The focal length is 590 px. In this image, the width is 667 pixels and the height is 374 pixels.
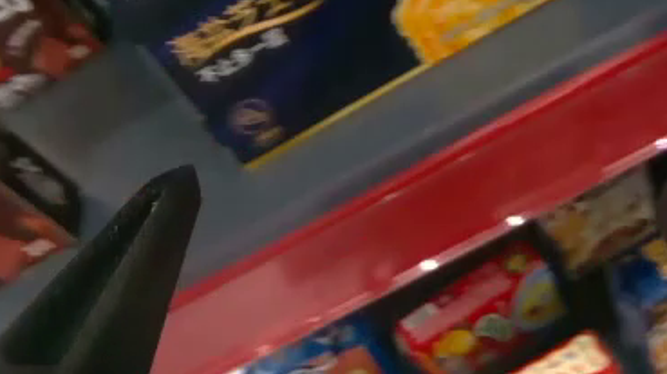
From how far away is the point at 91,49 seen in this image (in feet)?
1.403

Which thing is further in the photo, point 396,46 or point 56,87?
point 56,87

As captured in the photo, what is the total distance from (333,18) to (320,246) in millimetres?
89

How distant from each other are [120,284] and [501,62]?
0.186 meters

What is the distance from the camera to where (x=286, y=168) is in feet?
0.834

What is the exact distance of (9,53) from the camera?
41.4cm

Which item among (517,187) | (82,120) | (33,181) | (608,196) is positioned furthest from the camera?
(608,196)

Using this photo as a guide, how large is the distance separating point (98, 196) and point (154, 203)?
0.207m

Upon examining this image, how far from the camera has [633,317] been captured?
427 mm

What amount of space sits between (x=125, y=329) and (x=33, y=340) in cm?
1.4

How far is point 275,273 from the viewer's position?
23.2 cm

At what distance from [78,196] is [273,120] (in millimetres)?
118

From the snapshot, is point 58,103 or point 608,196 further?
point 608,196

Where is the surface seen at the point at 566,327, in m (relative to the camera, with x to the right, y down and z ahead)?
(0.230, 0.139, 0.560)

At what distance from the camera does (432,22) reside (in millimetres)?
245

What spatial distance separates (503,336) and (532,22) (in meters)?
0.382

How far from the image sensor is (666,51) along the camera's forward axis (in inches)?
8.22

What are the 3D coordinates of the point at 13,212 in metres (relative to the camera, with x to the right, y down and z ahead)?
(-0.138, 0.011, 0.267)

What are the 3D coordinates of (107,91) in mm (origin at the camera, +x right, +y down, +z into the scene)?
(-138, -58, 380)

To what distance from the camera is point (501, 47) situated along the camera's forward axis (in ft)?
0.798

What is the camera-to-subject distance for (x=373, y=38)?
0.805ft

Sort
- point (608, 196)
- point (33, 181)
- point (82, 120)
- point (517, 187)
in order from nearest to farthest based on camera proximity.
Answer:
point (517, 187) → point (33, 181) → point (82, 120) → point (608, 196)

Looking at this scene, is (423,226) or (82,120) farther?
(82,120)
